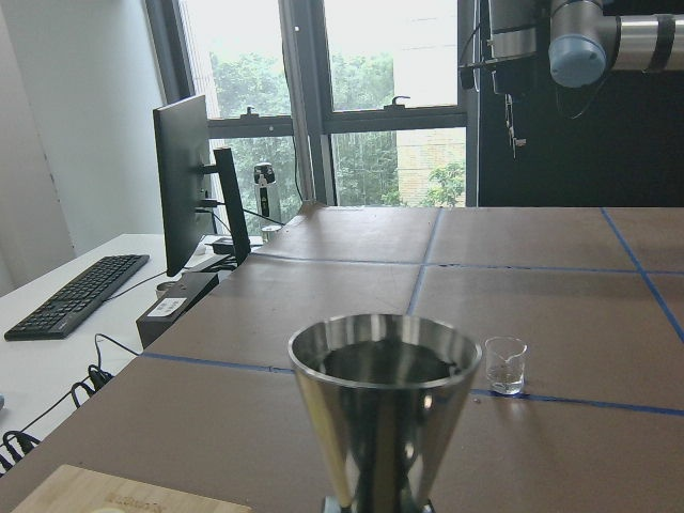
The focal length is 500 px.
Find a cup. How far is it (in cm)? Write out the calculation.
Pixel: (504, 358)
Edge pixels: (485, 365), (524, 365)
Size in pixels = 524 − 485 = 39 px
True size ≈ 4.8 cm
Depth = focal length × true size / size in pixels = 500 × 4.8 / 39 = 61.5 cm
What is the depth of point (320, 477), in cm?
52.9
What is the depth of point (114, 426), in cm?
62.8
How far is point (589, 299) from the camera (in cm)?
83.1
